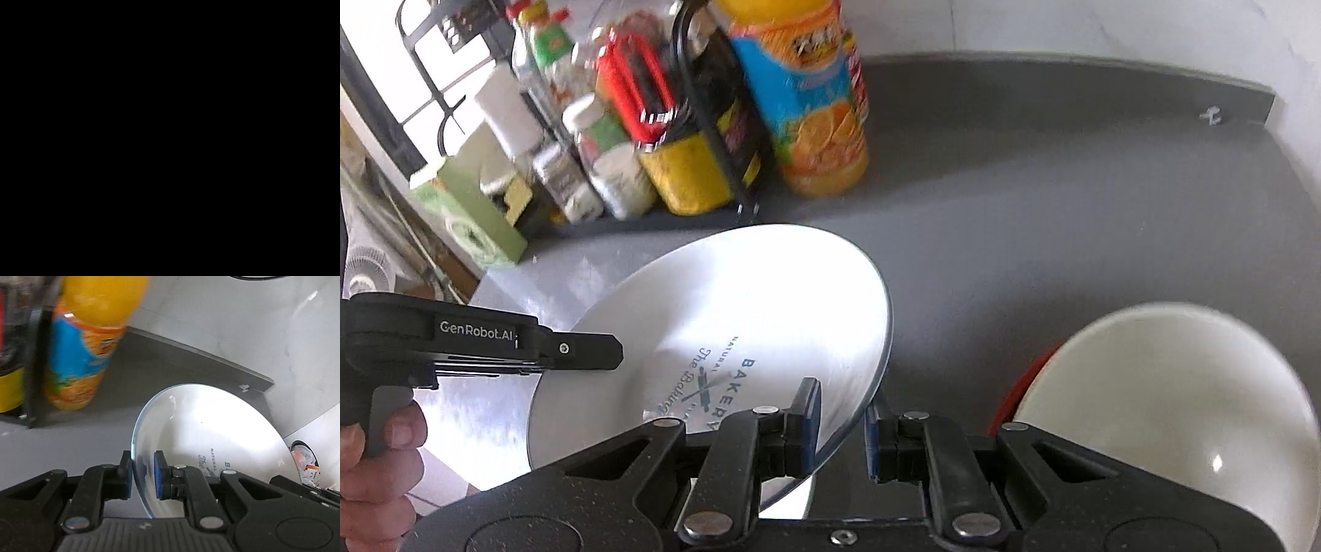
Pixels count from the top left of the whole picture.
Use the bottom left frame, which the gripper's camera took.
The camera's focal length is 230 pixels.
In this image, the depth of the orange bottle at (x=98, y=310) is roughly 182 millimetres.
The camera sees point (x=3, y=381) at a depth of 198 millimetres.
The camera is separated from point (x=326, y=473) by 876 millimetres.
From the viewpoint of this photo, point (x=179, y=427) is 196 millimetres away.
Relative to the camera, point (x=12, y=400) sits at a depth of 234 millimetres.
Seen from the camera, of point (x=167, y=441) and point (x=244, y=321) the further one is point (x=244, y=321).
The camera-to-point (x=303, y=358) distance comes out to 565 millimetres.
